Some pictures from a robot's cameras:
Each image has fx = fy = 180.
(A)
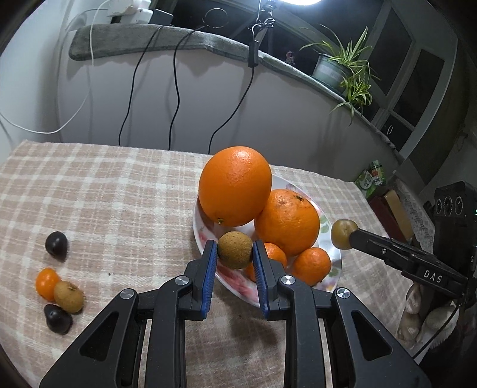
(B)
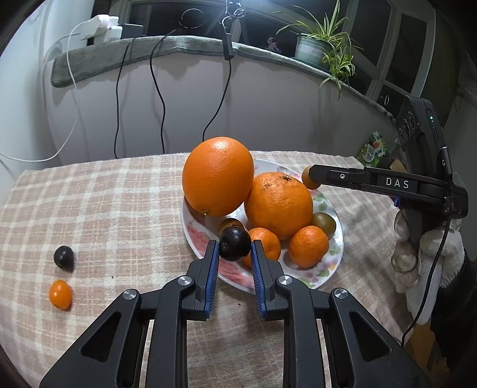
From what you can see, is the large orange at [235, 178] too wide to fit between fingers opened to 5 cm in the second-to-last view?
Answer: Yes.
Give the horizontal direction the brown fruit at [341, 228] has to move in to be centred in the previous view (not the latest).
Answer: Left.
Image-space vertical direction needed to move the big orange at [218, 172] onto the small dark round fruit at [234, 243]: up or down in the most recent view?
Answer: Down.
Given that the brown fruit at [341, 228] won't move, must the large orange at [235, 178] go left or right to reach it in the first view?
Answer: Right.
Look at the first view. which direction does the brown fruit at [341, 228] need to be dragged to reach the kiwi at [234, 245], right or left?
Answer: Left.
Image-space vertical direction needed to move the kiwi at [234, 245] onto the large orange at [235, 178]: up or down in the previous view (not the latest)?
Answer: Up.
